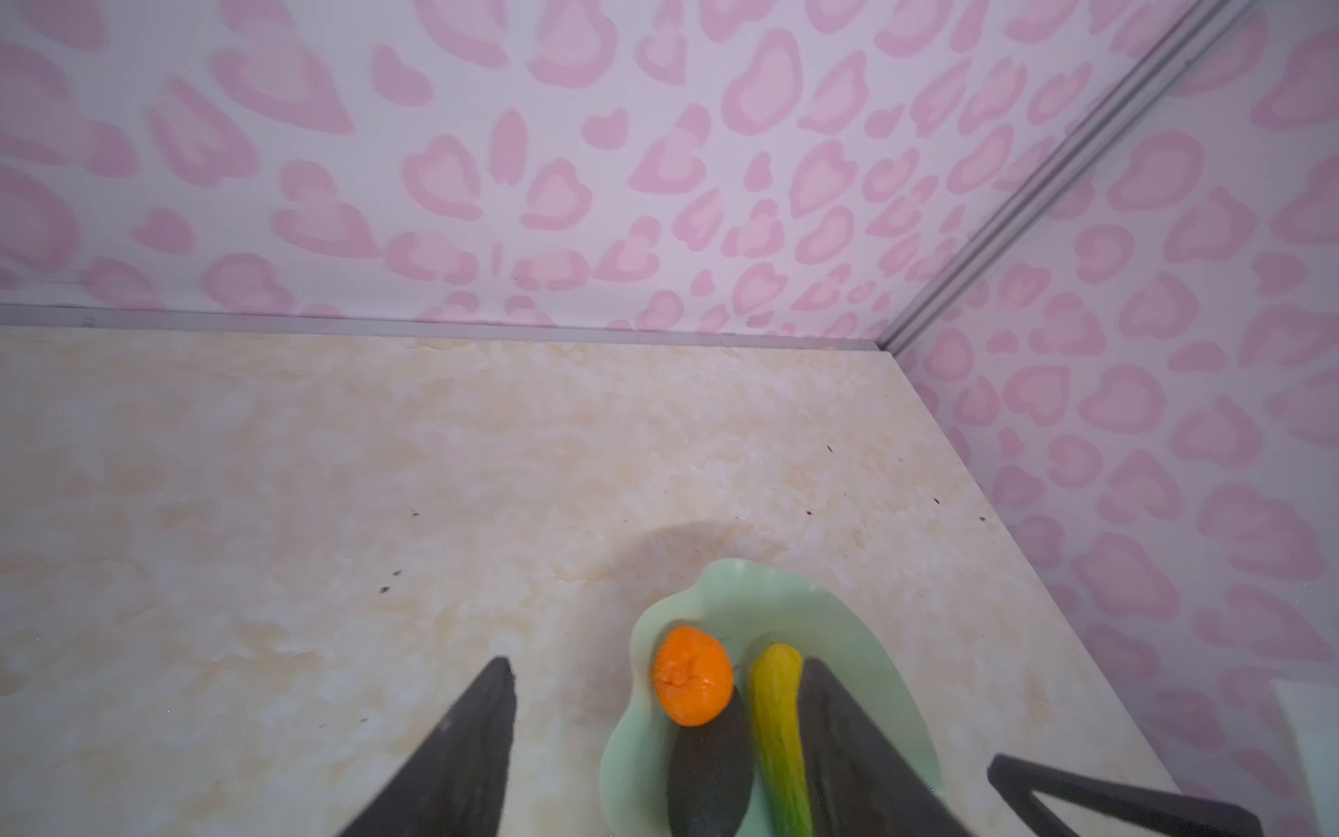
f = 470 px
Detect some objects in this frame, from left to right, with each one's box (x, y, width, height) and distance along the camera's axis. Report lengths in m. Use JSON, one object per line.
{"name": "light green bowl", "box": [599, 559, 342, 278], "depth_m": 0.345}
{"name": "orange fruit", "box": [652, 626, 82, 101], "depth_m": 0.280}
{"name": "yellow green cucumber", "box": [749, 644, 65, 193], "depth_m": 0.321}

